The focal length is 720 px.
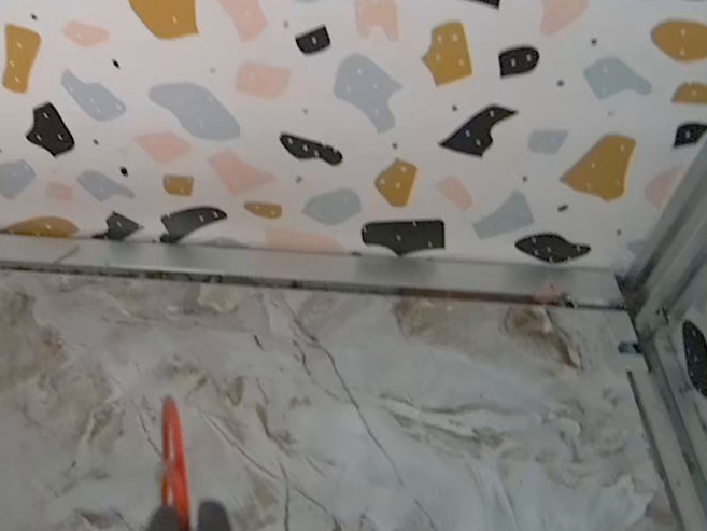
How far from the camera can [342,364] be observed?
0.471 meters

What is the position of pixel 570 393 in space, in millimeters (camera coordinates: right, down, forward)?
(121, 65, 486)

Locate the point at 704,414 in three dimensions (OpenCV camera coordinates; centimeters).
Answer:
(21.3, 8.1, 54.7)

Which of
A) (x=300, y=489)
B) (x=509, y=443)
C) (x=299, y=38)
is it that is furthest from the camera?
(x=509, y=443)

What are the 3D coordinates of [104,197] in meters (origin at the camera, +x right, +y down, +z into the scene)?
(-0.174, -0.043, 0.484)

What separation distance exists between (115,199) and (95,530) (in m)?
0.197

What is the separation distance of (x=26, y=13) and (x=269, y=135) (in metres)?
0.164

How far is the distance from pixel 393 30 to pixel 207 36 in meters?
0.103

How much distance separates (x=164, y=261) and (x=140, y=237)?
0.030 meters

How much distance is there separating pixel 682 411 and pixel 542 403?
0.110 metres

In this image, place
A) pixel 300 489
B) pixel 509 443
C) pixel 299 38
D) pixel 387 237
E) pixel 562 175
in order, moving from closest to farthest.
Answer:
pixel 299 38 < pixel 300 489 < pixel 509 443 < pixel 562 175 < pixel 387 237

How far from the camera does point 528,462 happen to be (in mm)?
458

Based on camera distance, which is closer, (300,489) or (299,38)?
(299,38)

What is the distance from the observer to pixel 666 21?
41.0cm

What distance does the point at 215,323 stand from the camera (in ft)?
1.545

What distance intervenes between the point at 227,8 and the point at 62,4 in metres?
0.093

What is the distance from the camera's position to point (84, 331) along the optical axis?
45.2 cm

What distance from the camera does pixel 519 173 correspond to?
0.489 m

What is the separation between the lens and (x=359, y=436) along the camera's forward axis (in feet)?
1.470

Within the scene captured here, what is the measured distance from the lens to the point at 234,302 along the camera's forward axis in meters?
0.483

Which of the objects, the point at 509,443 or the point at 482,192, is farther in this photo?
the point at 482,192

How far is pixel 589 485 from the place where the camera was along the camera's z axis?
1.499 ft
